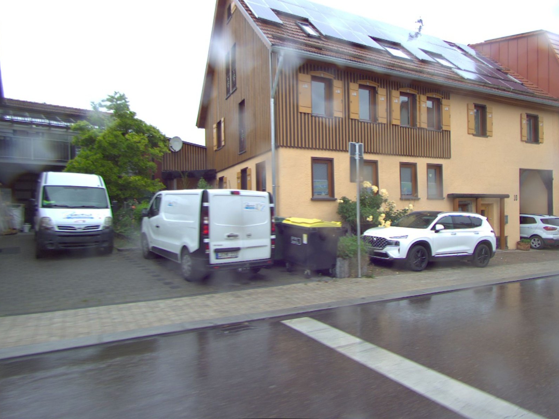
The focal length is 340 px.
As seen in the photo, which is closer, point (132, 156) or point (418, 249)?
point (418, 249)

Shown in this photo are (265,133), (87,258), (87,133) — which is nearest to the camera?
(87,258)

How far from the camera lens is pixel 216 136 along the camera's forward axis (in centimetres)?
1727

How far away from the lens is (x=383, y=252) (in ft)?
32.0

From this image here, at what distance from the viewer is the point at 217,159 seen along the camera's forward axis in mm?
16959

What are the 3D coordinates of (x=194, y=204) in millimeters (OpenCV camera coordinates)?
(-1744, -100, 7071)

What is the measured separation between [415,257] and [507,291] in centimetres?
1010

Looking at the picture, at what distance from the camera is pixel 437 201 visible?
1437 cm

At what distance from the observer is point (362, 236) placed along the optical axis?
33.9 feet

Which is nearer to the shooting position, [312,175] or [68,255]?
[68,255]

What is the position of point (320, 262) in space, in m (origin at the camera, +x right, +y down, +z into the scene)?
(0.96, 1.22, 8.18)

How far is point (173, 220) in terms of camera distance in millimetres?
7852

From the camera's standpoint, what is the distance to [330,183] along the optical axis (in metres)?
12.1

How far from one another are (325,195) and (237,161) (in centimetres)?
449

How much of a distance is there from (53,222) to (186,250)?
4.61 m

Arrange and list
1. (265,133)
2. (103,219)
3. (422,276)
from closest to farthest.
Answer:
(422,276) → (103,219) → (265,133)

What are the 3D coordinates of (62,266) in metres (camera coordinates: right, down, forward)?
(-5.30, 1.34, 8.36)

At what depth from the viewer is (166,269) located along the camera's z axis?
839 centimetres

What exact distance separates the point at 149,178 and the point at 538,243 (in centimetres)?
1888

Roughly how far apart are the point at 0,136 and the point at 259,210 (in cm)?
1310

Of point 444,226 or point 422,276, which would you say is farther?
point 444,226

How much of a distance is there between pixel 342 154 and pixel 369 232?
130 inches

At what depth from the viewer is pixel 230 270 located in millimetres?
7541
